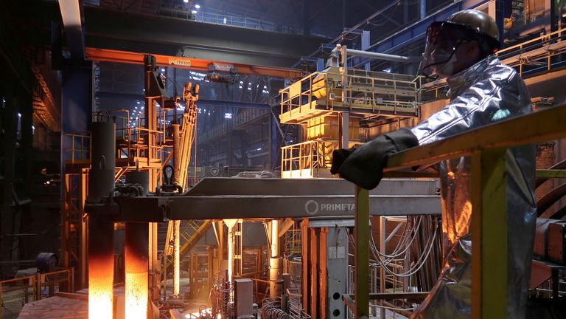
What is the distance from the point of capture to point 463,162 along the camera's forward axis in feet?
7.38

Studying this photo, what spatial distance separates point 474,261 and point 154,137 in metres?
14.9

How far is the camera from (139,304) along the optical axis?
20.5ft

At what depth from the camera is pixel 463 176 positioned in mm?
2260

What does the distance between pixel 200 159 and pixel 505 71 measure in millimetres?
48433

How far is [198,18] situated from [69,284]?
1021 inches

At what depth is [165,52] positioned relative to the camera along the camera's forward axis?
19516 mm

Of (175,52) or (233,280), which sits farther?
(175,52)

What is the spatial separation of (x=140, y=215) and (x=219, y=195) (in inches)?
49.1

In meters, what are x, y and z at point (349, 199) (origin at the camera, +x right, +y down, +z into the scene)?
(1.28, 0.76, 7.55)

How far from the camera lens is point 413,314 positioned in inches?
93.0

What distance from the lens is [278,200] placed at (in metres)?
6.60

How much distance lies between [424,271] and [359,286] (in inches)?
275

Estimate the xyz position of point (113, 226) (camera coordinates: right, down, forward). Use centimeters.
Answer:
(-269, 106, 624)

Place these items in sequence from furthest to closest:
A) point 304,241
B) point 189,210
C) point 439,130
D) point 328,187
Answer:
point 304,241 > point 328,187 > point 189,210 > point 439,130

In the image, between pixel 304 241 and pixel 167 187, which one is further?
pixel 304 241

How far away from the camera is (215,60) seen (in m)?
20.2

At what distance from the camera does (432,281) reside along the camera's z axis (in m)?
8.75

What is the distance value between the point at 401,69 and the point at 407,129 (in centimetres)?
2286

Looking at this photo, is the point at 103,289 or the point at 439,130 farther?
the point at 103,289

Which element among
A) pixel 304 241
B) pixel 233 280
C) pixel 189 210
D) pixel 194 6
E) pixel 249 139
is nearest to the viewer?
pixel 189 210

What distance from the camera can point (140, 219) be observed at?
596 centimetres

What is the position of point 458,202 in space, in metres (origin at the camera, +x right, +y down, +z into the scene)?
(1.03, 0.25, 2.31)
